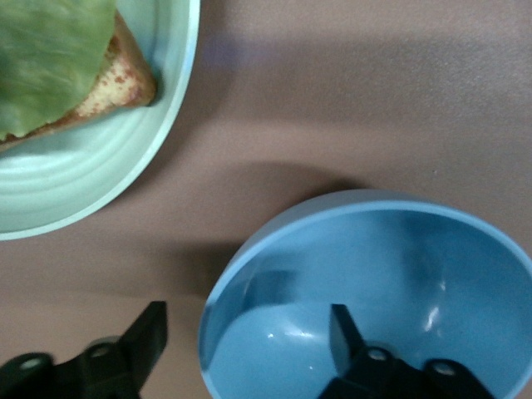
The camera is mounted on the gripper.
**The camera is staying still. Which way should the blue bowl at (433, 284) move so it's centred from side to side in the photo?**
left

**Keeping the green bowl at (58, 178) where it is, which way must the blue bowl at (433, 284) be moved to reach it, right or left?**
left

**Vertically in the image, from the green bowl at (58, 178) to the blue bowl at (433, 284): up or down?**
down

